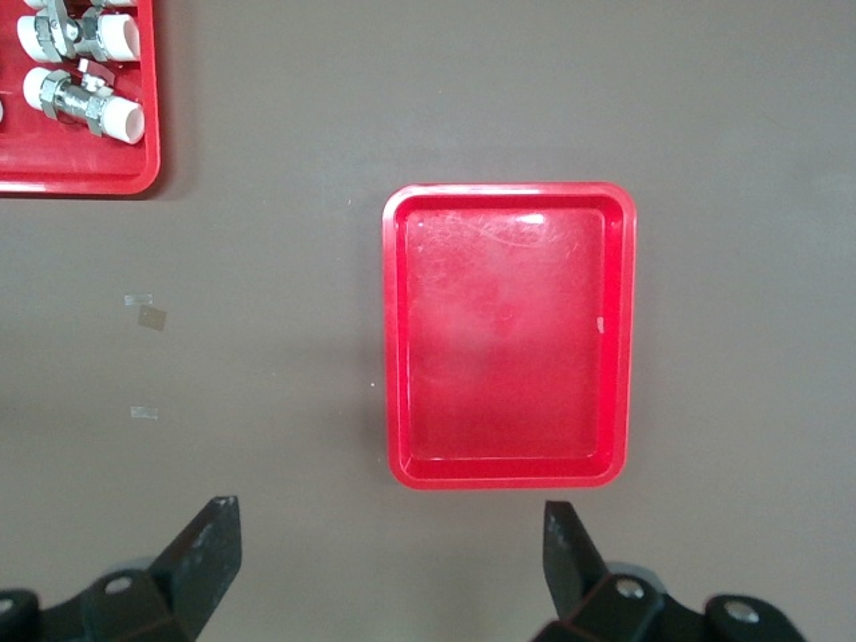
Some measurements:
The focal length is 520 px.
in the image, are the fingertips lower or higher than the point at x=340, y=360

Lower.

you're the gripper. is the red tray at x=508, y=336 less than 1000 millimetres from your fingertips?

Yes.

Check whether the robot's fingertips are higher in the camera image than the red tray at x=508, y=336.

No.

